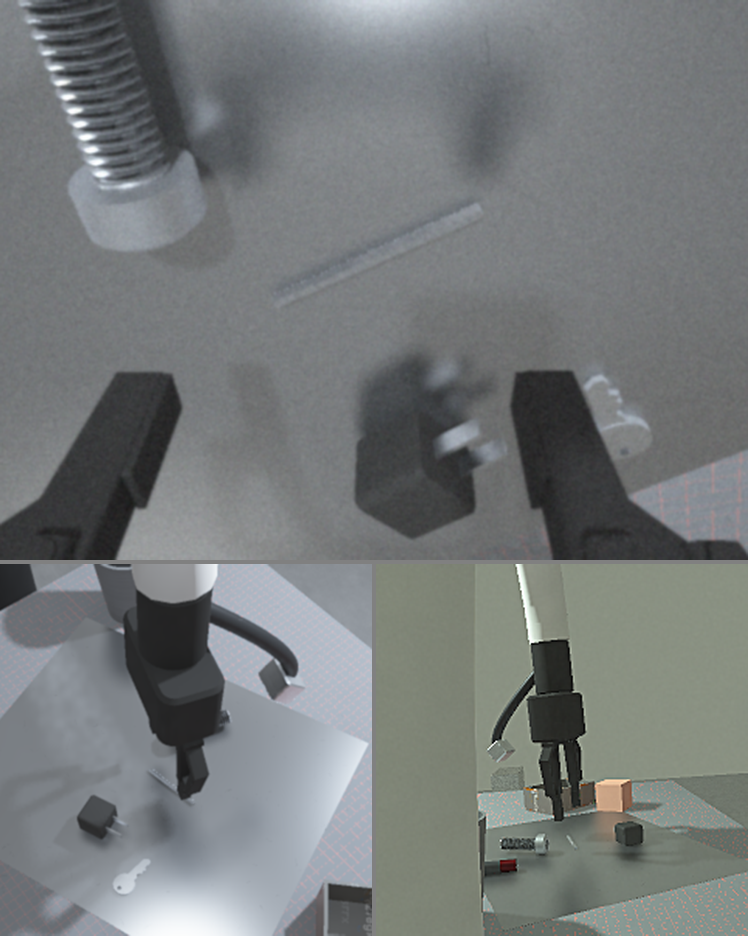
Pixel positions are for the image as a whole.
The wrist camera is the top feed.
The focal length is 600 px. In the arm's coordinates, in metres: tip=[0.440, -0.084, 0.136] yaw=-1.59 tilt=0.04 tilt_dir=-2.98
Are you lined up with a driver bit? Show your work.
Driver bit: pixel (379, 254)
Going straight down, the gripper lands at: (354, 251)
Error right in the image: about 0.007 m
Error up in the image: about 0.002 m
Image right, in the arm's axes = (cos(yaw), sin(yaw)) = (cos(-1.59), sin(-1.59)) = (-0.019, -1.000)
Image up, in the arm's axes = (-sin(yaw), cos(yaw)) = (1.000, -0.019)
Move = error right * image right + error up * image up = 0.007 * (-0.019, -1.000) + 0.002 * (1.000, -0.019) = (0.002, -0.007) m
Target = tip + move = (0.440, -0.084) + (0.002, -0.007) = (0.442, -0.091) m
Length of the move = sqrt(0.002^2 + (-0.007)^2) = 0.007 m
Lined up (within 0.02 m)? 0.007 < 0.02, so yes
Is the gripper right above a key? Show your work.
Key: pixel (614, 421)
Going straight down, the gripper lands at: (354, 251)
Error right in the image: about 0.079 m
Error up in the image: about -0.066 m
Image right, in the arm's axes = (cos(yaw), sin(yaw)) = (cos(-1.59), sin(-1.59)) = (-0.019, -1.000)
Image up, in the arm's axes = (-sin(yaw), cos(yaw)) = (1.000, -0.019)
Move = error right * image right + error up * image up = 0.079 * (-0.019, -1.000) + (-0.066) * (1.000, -0.019) = (-0.068, -0.078) m
Target = tip + move = (0.440, -0.084) + (-0.068, -0.078) = (0.372, -0.162) m
Length of the move = sqrt((-0.068)^2 + (-0.078)^2) = 0.103 m
Lined up (within 0.02 m)? 0.103 >= 0.02, so no
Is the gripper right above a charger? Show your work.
Charger: pixel (421, 473)
Going straight down, the gripper lands at: (354, 251)
Error right in the image: about 0.017 m
Error up in the image: about -0.061 m
Image right, in the arm's axes = (cos(yaw), sin(yaw)) = (cos(-1.59), sin(-1.59)) = (-0.019, -1.000)
Image up, in the arm's axes = (-sin(yaw), cos(yaw)) = (1.000, -0.019)
Move = error right * image right + error up * image up = 0.017 * (-0.019, -1.000) + (-0.061) * (1.000, -0.019) = (-0.061, -0.016) m
Target = tip + move = (0.440, -0.084) + (-0.061, -0.016) = (0.379, -0.100) m
Length of the move = sqrt((-0.061)^2 + (-0.016)^2) = 0.063 m
Lined up (within 0.02 m)? 0.063 >= 0.02, so no
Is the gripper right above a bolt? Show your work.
Bolt: pixel (114, 129)
Going straight down, the gripper lands at: (354, 251)
Error right in the image: about -0.041 m
Error up in the image: about 0.042 m
Image right, in the arm's axes = (cos(yaw), sin(yaw)) = (cos(-1.59), sin(-1.59)) = (-0.019, -1.000)
Image up, in the arm's axes = (-sin(yaw), cos(yaw)) = (1.000, -0.019)
Move = error right * image right + error up * image up = -0.041 * (-0.019, -1.000) + 0.042 * (1.000, -0.019) = (0.043, 0.040) m
Target = tip + move = (0.440, -0.084) + (0.043, 0.040) = (0.483, -0.044) m
Length of the move = sqrt(0.043^2 + 0.040^2) = 0.059 m
Lined up (within 0.02 m)? 0.059 >= 0.02, so no
